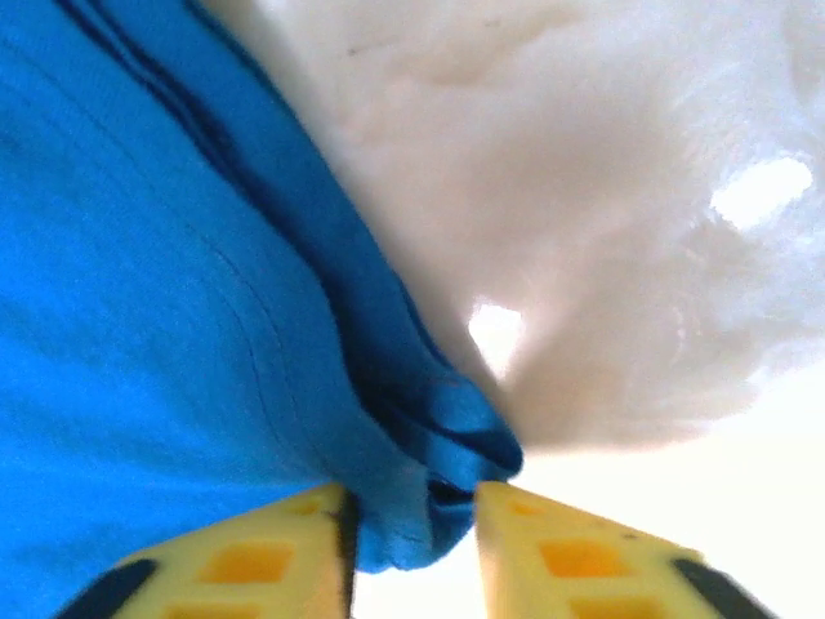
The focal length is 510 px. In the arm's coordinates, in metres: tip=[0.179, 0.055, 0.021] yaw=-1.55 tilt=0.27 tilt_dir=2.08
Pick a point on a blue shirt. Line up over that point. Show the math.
Blue shirt: pixel (438, 517)
Where the gripper would land: (416, 506)
Error right in the picture ~ 0.004 m
Error up in the picture ~ -0.003 m
Picture right, in the arm's axes = (cos(yaw), sin(yaw)) = (cos(-1.55), sin(-1.55)) = (0.021, -1.000)
Picture up, in the arm's axes = (-sin(yaw), cos(yaw)) = (1.000, 0.021)
Move = error right * picture right + error up * picture up = 0.004 * (0.021, -1.000) + (-0.003) * (1.000, 0.021) = (-0.003, -0.004) m
New position = tip + move = (0.179, 0.055) + (-0.003, -0.004) = (0.176, 0.051) m
Distance to move = sqrt((-0.003)**2 + (-0.004)**2) = 0.005 m
Already lined up (within 0.02 m)? 0.005 < 0.02, so yes
